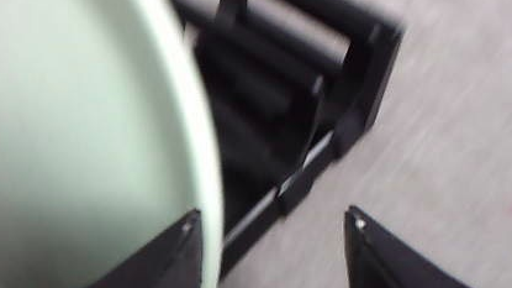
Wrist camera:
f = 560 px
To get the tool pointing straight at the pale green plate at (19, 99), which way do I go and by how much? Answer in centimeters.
9.0 cm to the left and 0.6 cm up, roughly.
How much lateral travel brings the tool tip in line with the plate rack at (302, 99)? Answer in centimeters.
Around 1.4 cm to the right.
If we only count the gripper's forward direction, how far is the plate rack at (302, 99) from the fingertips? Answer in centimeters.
14.0 cm forward.
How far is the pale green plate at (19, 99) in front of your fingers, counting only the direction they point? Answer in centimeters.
The pale green plate at (19, 99) is 7.3 cm ahead.
